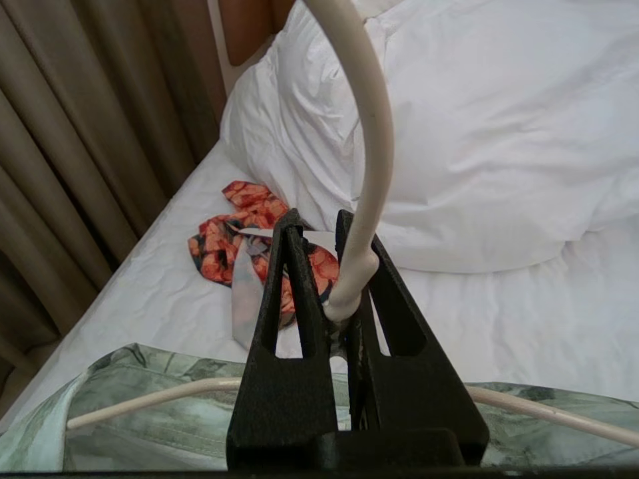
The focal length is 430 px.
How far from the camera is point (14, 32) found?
1.263 meters

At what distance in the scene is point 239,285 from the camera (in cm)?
90.3

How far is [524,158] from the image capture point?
2.562 feet

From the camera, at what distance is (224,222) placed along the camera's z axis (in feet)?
3.285

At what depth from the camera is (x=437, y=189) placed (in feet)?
2.642

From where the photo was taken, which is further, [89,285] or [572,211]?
[89,285]

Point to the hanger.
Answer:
(373, 133)

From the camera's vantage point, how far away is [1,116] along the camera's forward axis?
1.247m

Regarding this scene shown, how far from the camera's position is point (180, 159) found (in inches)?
76.77

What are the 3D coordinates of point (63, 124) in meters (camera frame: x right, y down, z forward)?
(-0.888, -0.401, 1.415)

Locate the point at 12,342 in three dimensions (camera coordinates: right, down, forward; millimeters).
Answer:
(-1137, 383, 1493)

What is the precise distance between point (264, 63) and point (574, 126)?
2.438ft

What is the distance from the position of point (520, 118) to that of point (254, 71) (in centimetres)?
69.2

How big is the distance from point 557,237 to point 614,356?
218 mm

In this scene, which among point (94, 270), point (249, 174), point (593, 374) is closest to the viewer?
point (593, 374)

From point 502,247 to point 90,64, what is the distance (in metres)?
1.534

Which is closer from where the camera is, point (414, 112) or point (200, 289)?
point (414, 112)

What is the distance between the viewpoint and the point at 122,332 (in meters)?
0.882
